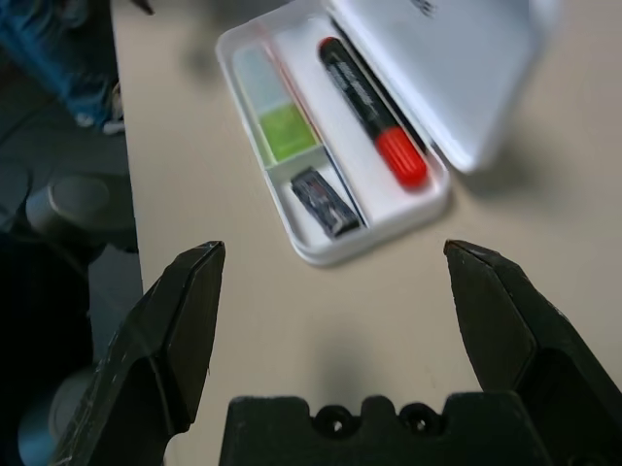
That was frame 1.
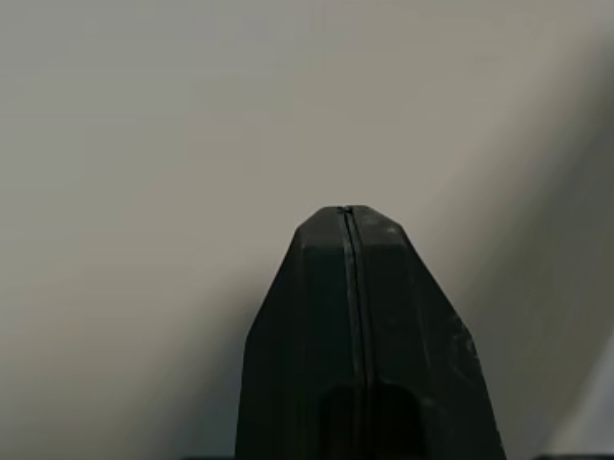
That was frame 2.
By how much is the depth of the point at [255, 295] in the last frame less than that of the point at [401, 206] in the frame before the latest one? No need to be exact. 5 centimetres
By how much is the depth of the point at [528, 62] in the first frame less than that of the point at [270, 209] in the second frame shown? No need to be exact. 4 centimetres
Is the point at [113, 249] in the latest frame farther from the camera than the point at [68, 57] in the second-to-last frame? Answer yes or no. no
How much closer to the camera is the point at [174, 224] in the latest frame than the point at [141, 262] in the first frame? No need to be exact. 6 centimetres
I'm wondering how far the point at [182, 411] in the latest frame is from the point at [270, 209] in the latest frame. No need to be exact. 6 centimetres
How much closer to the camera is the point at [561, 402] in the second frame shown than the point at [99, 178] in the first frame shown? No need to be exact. 29 centimetres
